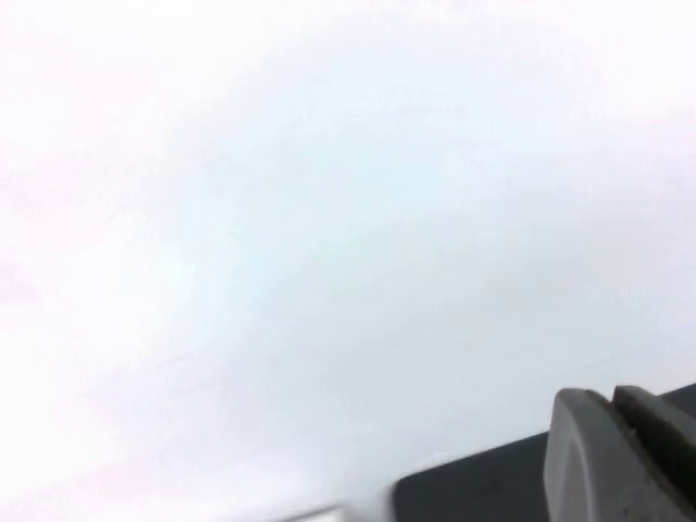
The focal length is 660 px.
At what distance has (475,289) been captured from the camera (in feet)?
2.134

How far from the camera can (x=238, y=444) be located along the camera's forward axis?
0.753 m

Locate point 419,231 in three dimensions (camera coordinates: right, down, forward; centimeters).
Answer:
(6.3, -3.3, 60.0)

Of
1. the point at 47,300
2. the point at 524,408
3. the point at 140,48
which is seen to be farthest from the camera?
the point at 524,408

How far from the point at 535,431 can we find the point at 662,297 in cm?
22.4

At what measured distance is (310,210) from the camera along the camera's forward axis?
574 mm

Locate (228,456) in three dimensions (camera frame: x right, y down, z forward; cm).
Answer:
(-13.9, 21.7, 76.3)

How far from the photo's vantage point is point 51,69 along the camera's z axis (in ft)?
1.578

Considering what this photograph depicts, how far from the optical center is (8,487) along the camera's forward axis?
75.6cm

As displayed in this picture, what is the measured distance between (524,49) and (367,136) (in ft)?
0.456

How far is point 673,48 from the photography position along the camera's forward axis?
0.533 metres

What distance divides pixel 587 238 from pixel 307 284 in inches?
10.59

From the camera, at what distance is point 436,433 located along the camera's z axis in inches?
30.71

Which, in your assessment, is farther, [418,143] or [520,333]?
[520,333]

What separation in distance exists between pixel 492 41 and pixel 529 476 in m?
0.496

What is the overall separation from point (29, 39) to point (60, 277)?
0.678 feet

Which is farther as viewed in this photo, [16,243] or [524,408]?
[524,408]

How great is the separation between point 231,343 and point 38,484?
31.0 cm

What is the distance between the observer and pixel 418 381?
72.1 centimetres

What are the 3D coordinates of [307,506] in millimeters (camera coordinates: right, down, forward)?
(-55, 302, 841)

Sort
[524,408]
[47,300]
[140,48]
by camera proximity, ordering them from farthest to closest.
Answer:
[524,408] > [47,300] > [140,48]

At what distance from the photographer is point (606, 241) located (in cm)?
63.6

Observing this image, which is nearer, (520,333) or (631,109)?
(631,109)
